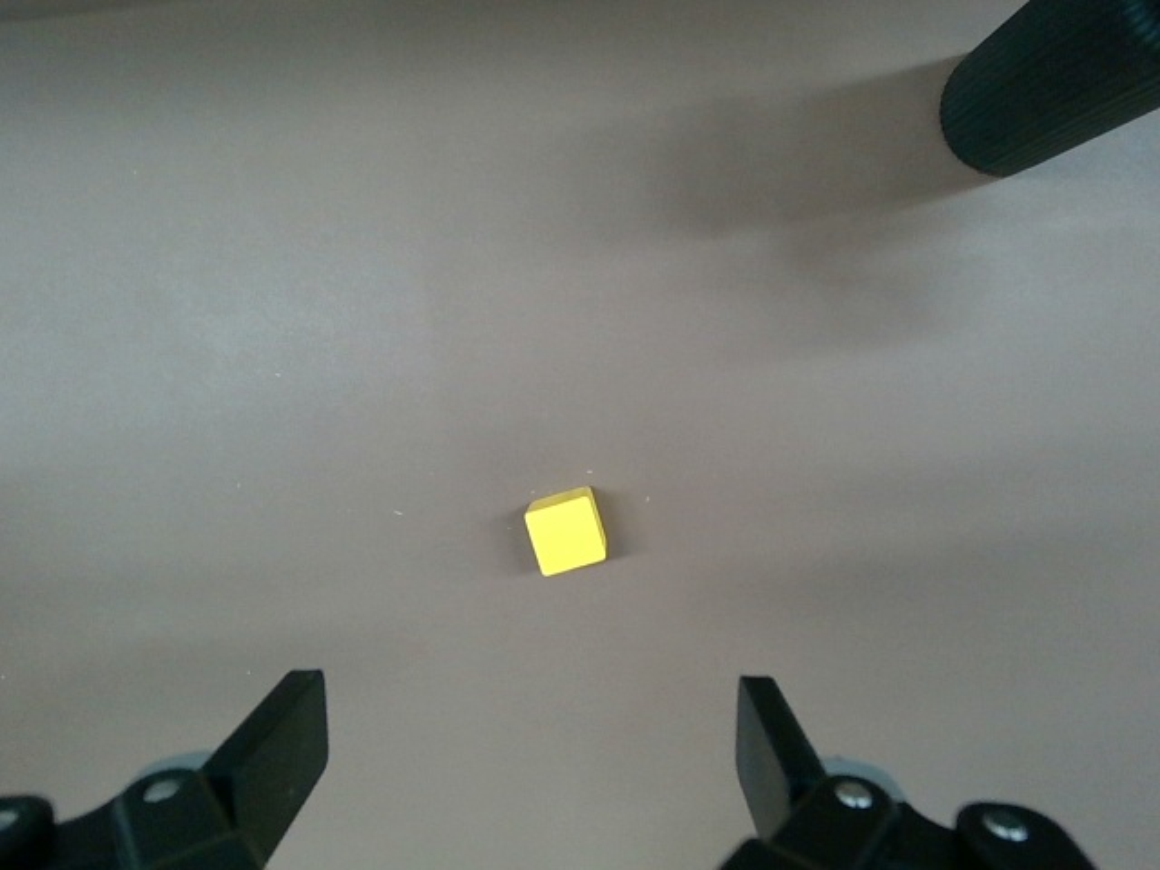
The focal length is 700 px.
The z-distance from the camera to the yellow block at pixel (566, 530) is 50.4 centimetres.
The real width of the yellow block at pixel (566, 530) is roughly 5.2 centimetres.
